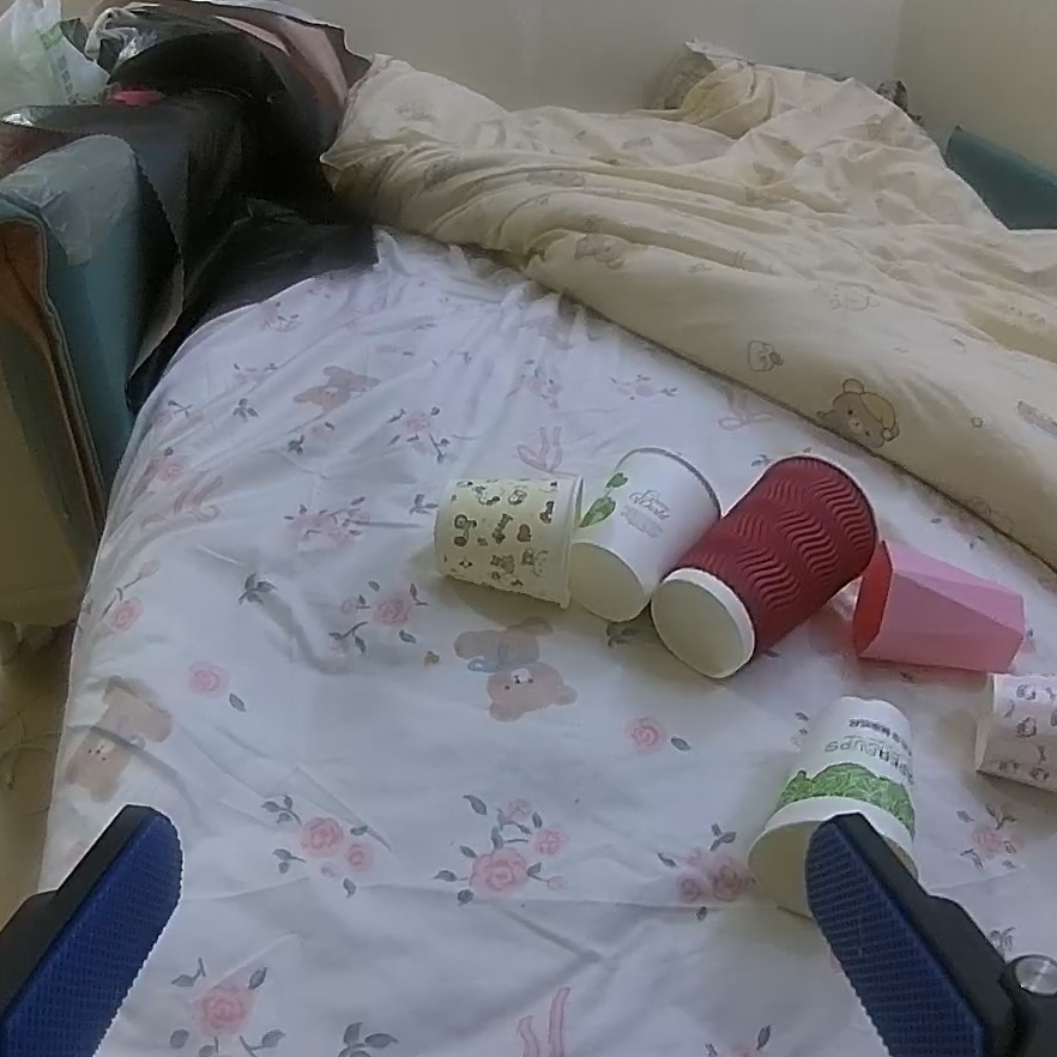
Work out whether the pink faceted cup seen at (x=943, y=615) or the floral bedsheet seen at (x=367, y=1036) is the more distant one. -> the pink faceted cup
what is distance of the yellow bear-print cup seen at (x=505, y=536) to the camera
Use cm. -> 37 cm from the camera.
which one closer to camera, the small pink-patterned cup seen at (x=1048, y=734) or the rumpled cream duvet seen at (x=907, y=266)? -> That would be the small pink-patterned cup.
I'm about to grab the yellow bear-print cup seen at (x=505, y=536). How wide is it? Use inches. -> It measures about 3 in.
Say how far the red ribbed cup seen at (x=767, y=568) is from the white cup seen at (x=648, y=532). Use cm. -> Just about 6 cm.
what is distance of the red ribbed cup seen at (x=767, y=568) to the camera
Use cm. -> Looks like 35 cm.
